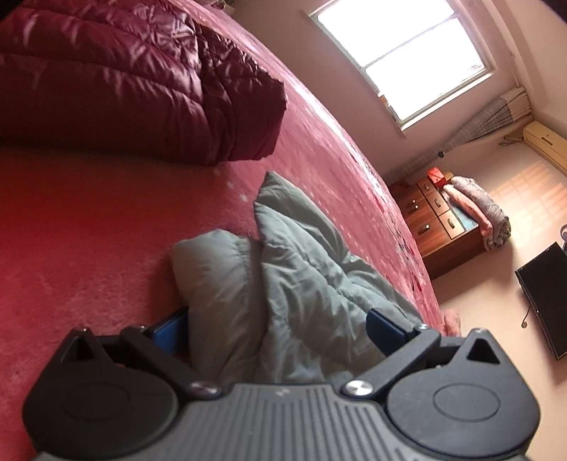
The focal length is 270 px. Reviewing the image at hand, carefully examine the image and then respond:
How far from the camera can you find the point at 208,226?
18.3 cm

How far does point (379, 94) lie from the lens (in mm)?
1867

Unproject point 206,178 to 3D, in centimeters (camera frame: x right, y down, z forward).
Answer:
(-6.0, -6.0, 20.8)

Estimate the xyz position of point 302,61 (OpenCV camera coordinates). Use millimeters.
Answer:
(181, -1558, 1781)

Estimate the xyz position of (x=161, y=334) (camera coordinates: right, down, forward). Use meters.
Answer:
(-0.046, 0.032, 0.094)

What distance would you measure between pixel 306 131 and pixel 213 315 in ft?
1.57

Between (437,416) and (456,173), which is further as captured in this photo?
(456,173)

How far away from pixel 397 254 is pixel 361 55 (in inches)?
78.75

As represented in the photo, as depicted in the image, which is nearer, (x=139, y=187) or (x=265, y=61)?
(x=139, y=187)

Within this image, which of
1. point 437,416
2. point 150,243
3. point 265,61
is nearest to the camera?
point 437,416

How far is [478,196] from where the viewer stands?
4.754 ft

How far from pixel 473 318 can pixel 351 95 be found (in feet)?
6.43

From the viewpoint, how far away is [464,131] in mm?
1827

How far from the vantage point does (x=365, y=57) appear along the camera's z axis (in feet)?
5.58

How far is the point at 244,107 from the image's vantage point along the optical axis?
193mm

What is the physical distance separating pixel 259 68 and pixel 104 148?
6.67 inches

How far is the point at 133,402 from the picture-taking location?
0.05 metres

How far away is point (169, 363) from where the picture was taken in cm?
7.2

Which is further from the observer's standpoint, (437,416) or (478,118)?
(478,118)

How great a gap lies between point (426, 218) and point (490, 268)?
64.0 centimetres

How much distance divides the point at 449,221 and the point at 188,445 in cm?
203.8

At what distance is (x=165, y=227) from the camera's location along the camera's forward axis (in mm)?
151

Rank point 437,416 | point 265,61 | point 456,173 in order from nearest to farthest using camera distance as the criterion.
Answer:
point 437,416 → point 265,61 → point 456,173
